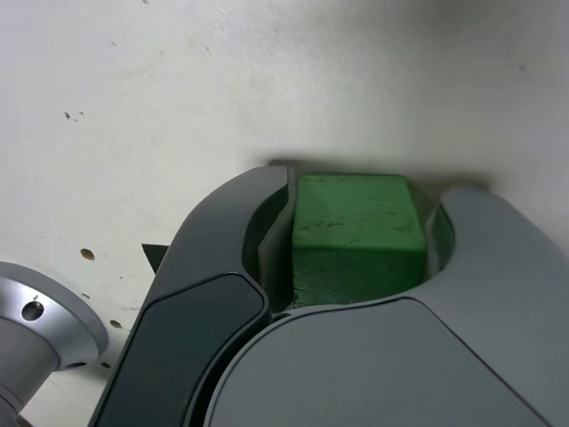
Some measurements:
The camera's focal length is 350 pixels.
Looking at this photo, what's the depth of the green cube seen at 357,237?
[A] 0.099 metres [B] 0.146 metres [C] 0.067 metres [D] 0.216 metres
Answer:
[A] 0.099 metres
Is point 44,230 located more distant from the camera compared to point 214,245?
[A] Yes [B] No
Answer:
[A] Yes
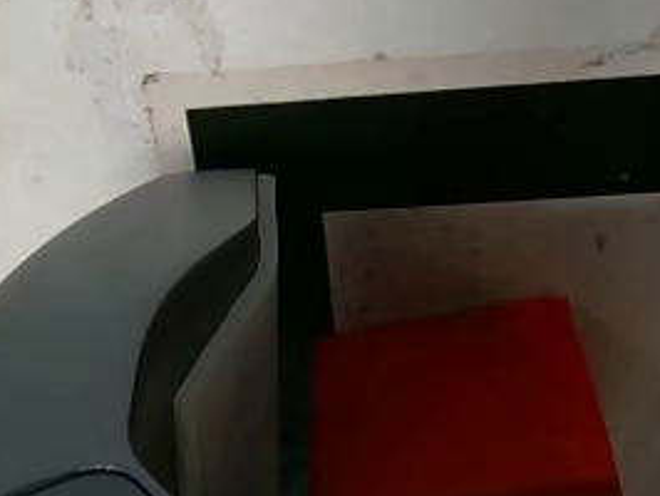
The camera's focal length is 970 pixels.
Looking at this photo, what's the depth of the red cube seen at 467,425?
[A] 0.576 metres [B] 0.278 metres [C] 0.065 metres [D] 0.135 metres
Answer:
[D] 0.135 metres
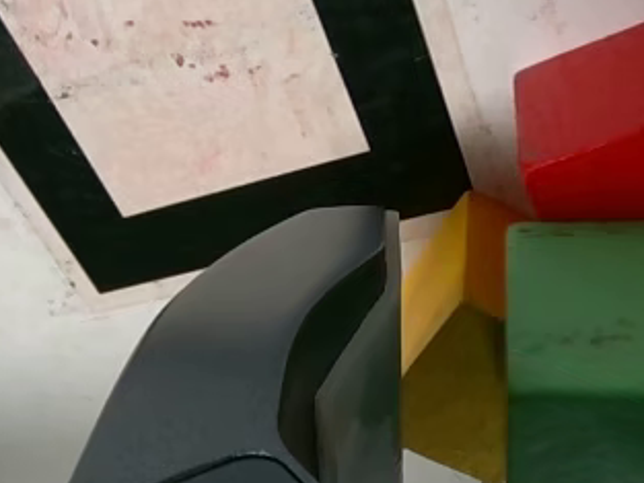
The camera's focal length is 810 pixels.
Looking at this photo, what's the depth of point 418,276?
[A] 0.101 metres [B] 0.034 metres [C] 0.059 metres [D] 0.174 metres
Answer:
[D] 0.174 metres
